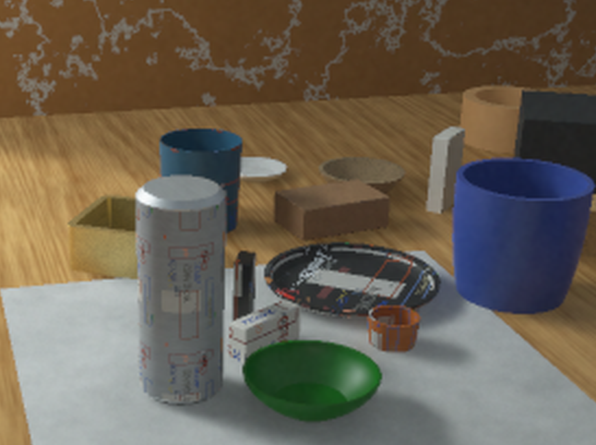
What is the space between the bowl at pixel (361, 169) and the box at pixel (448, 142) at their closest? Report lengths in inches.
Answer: approximately 1.3 in
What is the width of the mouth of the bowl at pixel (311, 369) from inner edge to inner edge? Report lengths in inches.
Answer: approximately 3.2 in
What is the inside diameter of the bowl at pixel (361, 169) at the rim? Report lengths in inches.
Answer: approximately 2.9 in
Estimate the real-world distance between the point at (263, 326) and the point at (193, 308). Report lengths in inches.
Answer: approximately 3.7 in
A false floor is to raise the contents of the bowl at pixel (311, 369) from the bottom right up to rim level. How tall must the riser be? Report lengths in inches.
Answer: approximately 0.8 in
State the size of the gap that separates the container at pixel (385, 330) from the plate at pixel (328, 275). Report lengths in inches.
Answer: approximately 0.3 in
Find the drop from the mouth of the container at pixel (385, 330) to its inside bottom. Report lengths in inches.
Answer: approximately 0.6 in
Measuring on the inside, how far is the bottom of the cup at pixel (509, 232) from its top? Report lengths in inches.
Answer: approximately 3.4 in
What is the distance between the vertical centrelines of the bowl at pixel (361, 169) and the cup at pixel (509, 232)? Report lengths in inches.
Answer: approximately 9.7 in
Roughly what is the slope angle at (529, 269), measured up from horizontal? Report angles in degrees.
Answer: approximately 84°
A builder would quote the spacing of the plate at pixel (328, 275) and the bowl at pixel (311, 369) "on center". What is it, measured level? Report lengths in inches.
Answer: approximately 7.2 in
